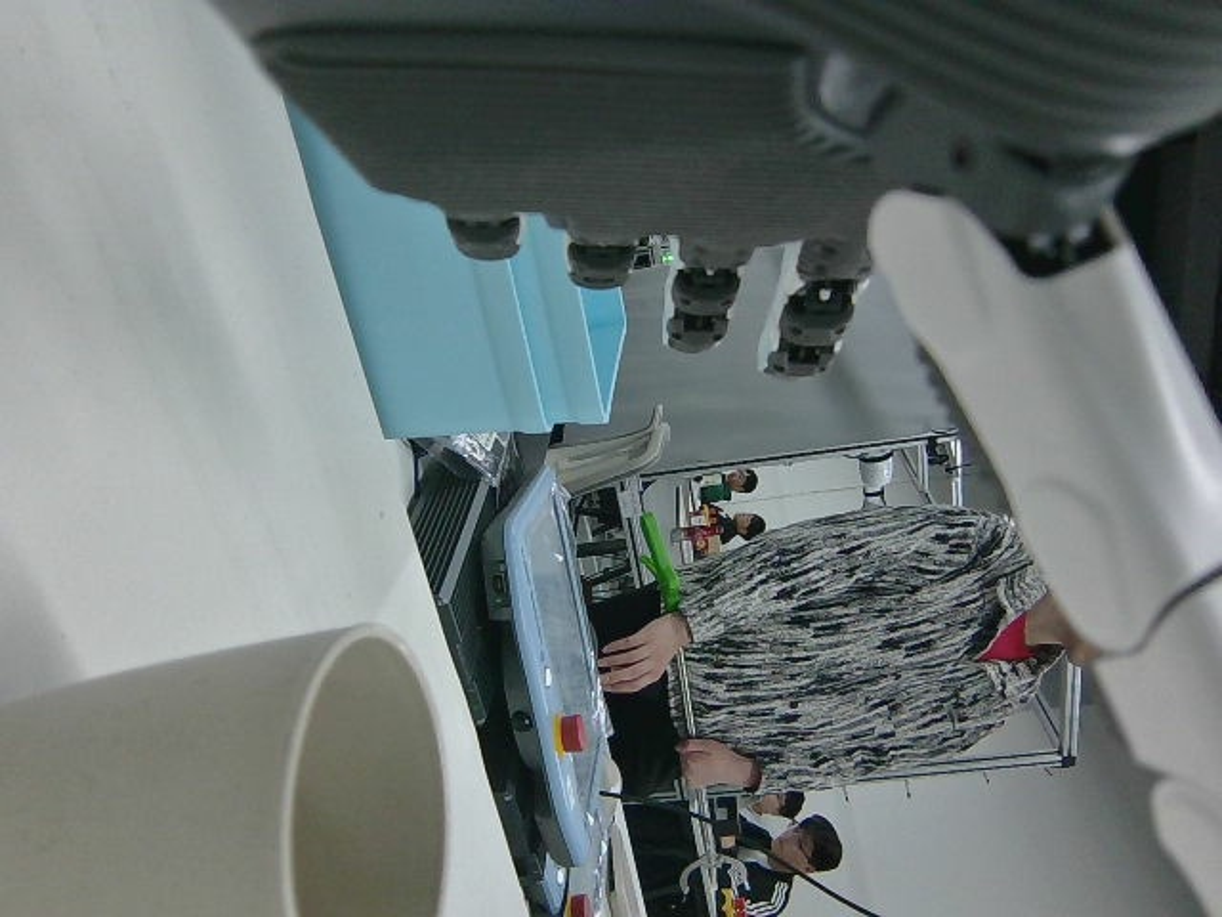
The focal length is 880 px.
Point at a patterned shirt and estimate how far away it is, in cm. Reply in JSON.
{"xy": [842, 629], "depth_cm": 150.9}
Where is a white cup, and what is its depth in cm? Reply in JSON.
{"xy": [249, 782], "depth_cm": 14.7}
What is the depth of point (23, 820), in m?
0.15
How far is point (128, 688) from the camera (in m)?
0.17
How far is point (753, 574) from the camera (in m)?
1.50
